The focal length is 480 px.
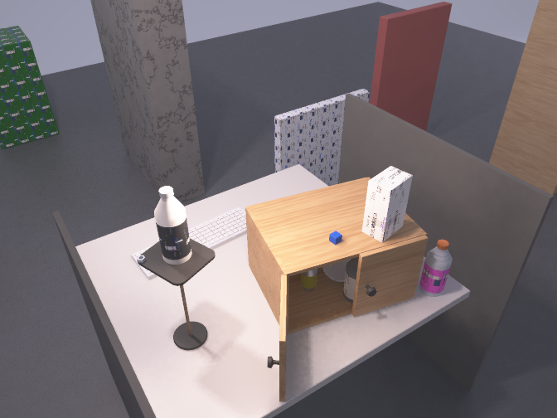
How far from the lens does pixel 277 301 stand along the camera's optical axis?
51.15 inches

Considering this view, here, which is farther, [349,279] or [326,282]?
[326,282]

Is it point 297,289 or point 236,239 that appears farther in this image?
point 236,239

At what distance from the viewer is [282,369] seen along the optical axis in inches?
42.31

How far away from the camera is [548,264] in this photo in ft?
8.489

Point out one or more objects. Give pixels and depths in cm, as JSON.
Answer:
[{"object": "bottle", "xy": [436, 269], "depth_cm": 136.5}, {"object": "box", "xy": [386, 203], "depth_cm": 119.3}]

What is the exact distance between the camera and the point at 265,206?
1394mm

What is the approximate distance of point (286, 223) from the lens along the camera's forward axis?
1.331 metres

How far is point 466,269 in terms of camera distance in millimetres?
1764

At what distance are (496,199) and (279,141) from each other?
120.1cm

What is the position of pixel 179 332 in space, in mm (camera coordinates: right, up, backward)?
(-275, -344, -1308)

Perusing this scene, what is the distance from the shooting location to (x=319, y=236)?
4.218 feet

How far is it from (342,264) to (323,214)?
9.06 inches

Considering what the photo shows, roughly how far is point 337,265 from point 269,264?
310 mm

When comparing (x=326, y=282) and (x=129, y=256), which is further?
(x=129, y=256)

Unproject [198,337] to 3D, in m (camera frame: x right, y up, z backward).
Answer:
(-0.220, -0.354, -1.295)

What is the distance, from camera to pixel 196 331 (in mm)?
1312

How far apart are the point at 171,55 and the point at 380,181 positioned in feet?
5.642
